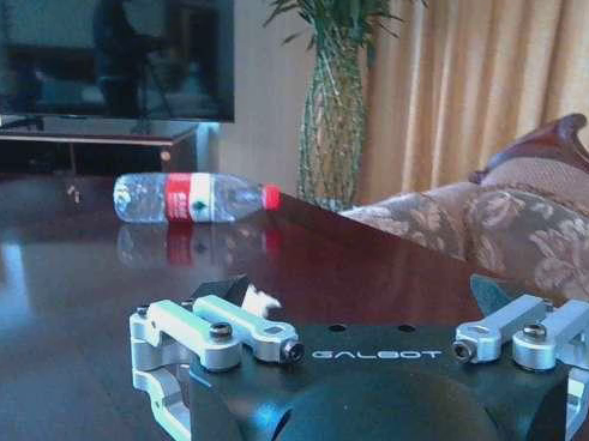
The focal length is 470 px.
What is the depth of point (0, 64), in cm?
212.8
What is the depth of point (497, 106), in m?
2.278
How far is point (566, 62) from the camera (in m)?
2.040
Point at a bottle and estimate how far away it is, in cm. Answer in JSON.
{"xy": [146, 197], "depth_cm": 59.4}
